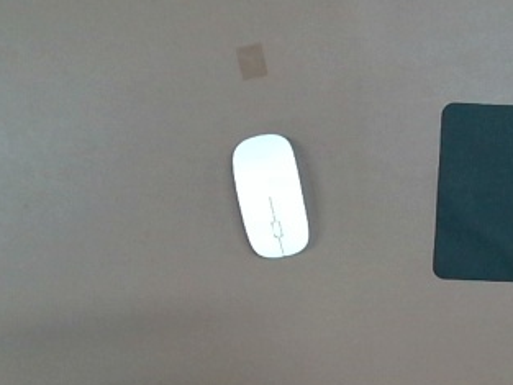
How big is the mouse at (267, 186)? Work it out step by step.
Actual size ≈ 11.3 cm
Edges: (258, 135), (281, 255)
Size in the image = √((281 − 258)² + (255 − 135)²) = 122 px
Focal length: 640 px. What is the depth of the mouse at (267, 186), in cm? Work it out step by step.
Distance = focal length × actual size / size in the image = 640 × 11.3 / 122 = 59.3 cm
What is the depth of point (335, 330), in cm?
60.9
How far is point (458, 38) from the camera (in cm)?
57.6
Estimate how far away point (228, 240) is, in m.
0.601
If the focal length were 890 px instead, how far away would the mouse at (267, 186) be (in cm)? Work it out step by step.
Distance = focal length × actual size / size in the image = 890 × 11.3 / 122 = 82.4 cm
